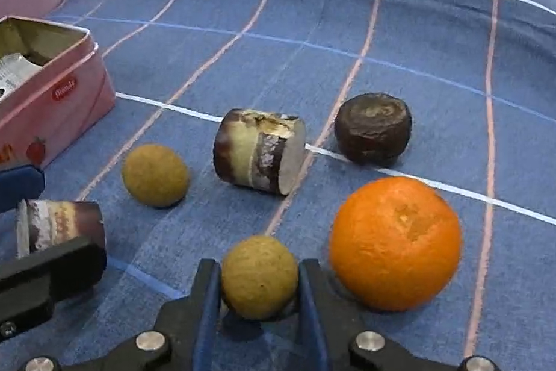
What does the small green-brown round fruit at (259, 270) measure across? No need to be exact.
approximately 1 in

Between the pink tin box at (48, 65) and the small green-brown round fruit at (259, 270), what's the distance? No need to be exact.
approximately 6 in

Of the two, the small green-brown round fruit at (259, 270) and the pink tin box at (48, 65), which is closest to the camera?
the small green-brown round fruit

